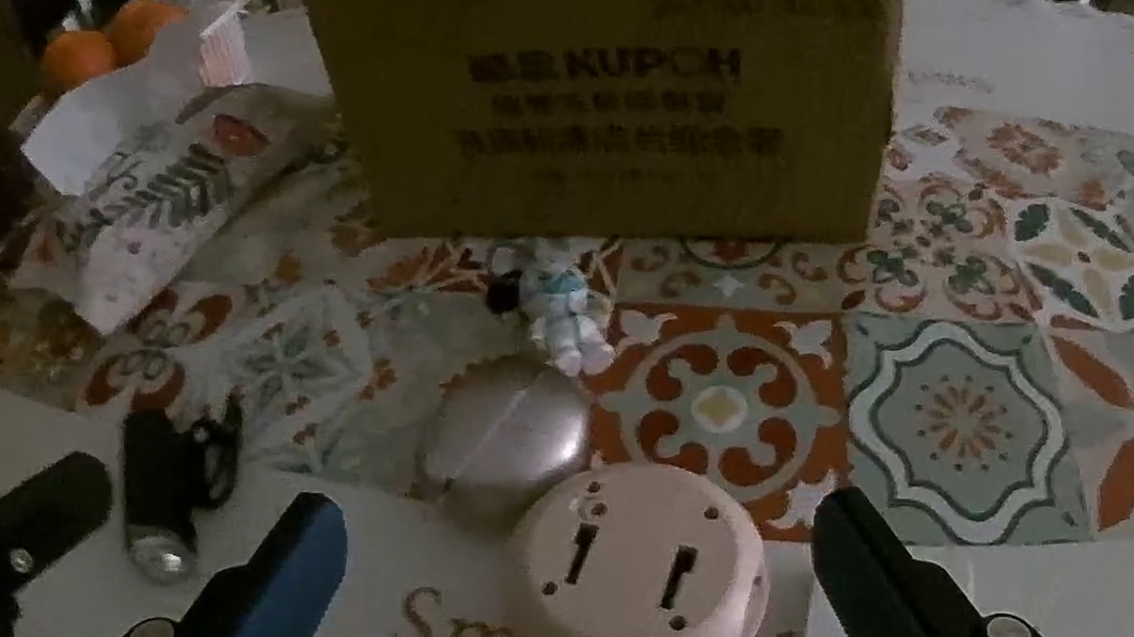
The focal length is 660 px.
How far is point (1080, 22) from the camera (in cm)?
45.1
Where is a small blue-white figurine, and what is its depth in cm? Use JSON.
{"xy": [566, 304], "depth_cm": 24.4}
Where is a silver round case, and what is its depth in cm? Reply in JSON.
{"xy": [507, 438], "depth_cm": 19.7}
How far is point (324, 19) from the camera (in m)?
0.229
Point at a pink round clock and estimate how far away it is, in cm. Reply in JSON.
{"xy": [640, 587], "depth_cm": 15.2}
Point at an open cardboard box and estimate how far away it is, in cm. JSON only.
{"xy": [619, 53], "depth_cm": 22.5}
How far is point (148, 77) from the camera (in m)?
0.304
